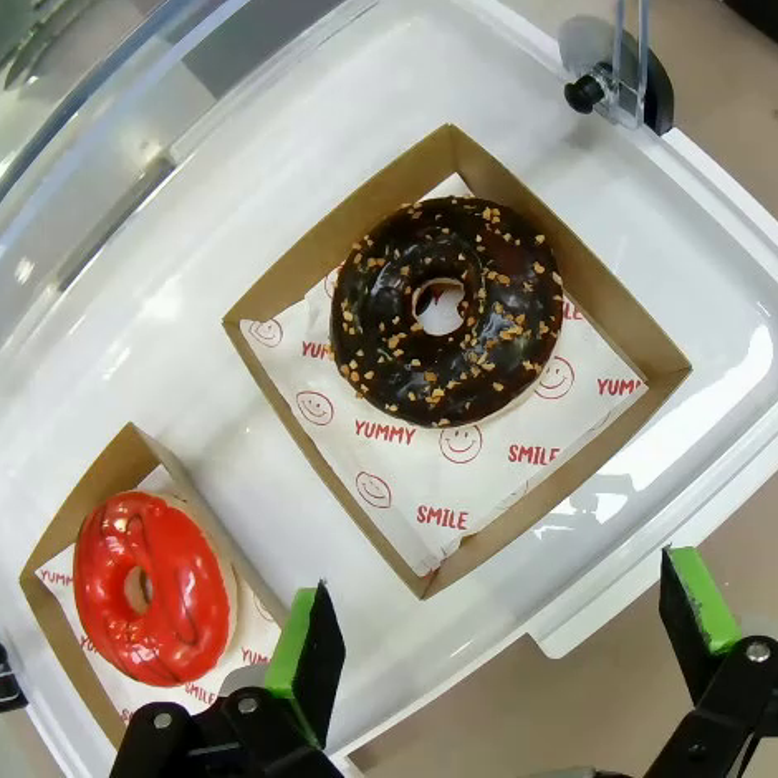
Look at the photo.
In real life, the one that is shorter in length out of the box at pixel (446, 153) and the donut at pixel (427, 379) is the donut.
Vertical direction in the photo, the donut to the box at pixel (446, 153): up.
